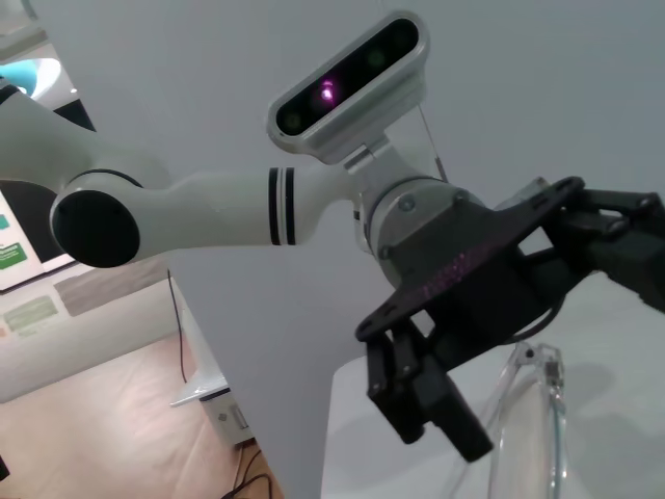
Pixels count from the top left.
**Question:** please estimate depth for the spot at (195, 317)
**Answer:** around 0.831 metres

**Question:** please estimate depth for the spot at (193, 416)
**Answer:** around 2.692 metres

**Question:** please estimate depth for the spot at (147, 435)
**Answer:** around 2.691 metres

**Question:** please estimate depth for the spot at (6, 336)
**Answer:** around 4.104 metres

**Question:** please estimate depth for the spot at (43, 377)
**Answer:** around 4.057 metres

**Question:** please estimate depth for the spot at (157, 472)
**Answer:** around 2.356 metres

